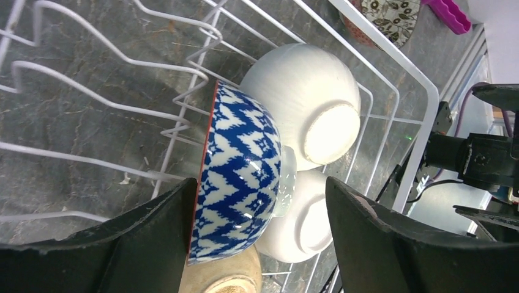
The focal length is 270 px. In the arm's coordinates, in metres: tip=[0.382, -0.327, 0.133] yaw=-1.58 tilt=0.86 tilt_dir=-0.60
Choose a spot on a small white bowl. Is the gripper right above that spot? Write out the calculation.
Small white bowl: at (298, 80)
Where the gripper would land: (260, 180)
Gap right in the picture ≈ 0.053 m
Gap up in the picture ≈ 0.056 m
Picture right, in the arm's axes = (cos(yaw), sin(yaw)) = (cos(-1.58), sin(-1.58)) = (-0.009, -1.000)
Picture up, in the arm's axes = (-sin(yaw), cos(yaw)) = (1.000, -0.009)
Move = gap right · picture right + gap up · picture up = 0.053 · (-0.009, -1.000) + 0.056 · (1.000, -0.009) = (0.056, -0.054) m
New position = tip + move = (0.382, -0.327) + (0.056, -0.054) = (0.438, -0.381) m
Length of the move = √(0.056² + (-0.054)²) = 0.078 m
Lined up (within 0.02 m)? 0.078 ≥ 0.02, so no
